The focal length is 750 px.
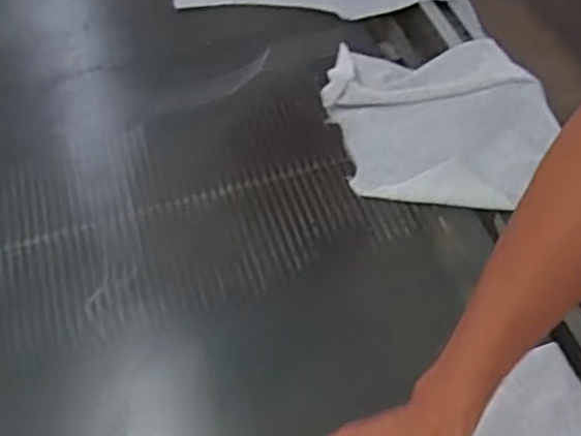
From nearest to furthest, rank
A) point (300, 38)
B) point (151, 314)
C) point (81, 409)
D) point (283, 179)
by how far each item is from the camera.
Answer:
point (81, 409)
point (151, 314)
point (283, 179)
point (300, 38)

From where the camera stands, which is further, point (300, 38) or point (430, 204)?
point (300, 38)

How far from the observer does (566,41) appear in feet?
6.78

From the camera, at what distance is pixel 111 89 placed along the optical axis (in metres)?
0.92

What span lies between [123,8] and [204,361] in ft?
1.68

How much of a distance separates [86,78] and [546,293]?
2.144 feet

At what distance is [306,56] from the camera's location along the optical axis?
0.92 m

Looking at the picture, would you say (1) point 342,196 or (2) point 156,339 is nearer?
(2) point 156,339

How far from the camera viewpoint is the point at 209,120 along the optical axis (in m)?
0.92

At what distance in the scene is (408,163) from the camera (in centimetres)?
79.9

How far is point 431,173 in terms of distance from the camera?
79.0 centimetres

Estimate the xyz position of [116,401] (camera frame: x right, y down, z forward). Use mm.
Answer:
(-153, 162, 672)

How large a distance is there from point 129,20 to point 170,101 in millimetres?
150

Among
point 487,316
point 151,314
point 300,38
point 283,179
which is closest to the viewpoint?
point 487,316

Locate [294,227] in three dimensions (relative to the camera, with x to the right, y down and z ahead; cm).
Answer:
(0.5, 1.0, 77.3)

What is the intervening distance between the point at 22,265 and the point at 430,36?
0.58m

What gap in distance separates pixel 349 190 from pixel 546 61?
1.48 meters

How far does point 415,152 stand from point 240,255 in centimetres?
22.0

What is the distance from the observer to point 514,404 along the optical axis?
0.63m

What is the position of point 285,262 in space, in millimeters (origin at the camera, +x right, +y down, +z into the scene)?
(-4, 45, 754)

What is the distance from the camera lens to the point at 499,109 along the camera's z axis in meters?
0.80

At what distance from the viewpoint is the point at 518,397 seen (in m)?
0.63

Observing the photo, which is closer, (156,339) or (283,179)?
(156,339)
